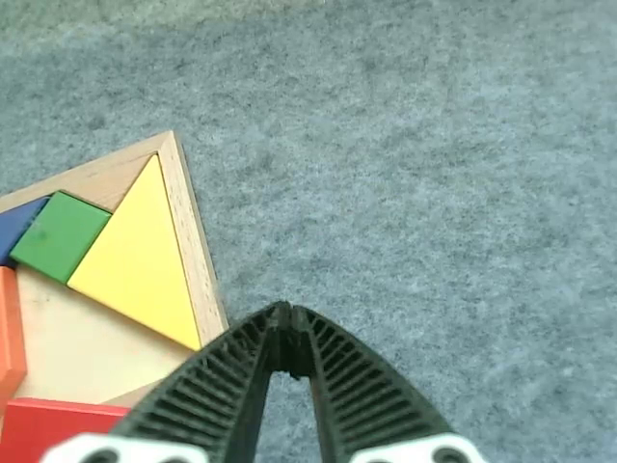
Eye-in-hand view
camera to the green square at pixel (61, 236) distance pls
Depth: 19 centimeters.
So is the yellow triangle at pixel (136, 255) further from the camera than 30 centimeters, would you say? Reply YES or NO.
NO
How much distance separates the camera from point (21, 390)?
The depth is 17 centimeters.
